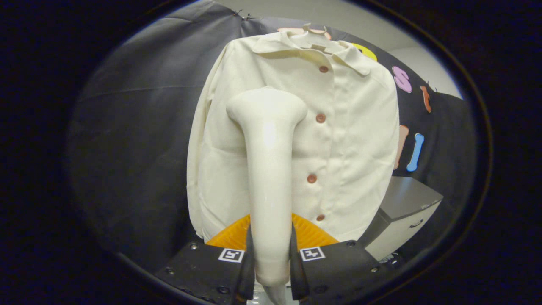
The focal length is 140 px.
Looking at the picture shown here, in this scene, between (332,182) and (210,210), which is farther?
(210,210)

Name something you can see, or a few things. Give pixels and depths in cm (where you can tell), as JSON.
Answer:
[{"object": "steamer", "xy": [268, 169]}, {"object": "hanging shirt", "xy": [347, 139], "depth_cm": 19.0}]

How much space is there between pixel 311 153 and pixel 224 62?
0.241m

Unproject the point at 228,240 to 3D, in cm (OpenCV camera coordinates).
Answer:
(-3.5, 7.3, 8.4)

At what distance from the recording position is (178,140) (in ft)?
1.024

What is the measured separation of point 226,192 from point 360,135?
0.241m

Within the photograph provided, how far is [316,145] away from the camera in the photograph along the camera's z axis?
7.56 inches

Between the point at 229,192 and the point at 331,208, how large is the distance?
0.171 m

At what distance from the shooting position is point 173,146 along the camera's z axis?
303 mm

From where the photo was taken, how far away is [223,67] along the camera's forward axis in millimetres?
182

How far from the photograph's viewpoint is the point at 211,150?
20.2cm

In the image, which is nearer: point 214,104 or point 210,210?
point 214,104

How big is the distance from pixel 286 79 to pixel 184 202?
43.6 cm

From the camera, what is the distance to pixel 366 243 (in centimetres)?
21.3

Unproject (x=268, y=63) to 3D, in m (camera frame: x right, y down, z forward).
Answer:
(-0.008, -0.172, 0.171)

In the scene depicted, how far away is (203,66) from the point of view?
1.019 feet

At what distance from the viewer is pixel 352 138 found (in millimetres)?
189

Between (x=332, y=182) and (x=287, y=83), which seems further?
(x=332, y=182)
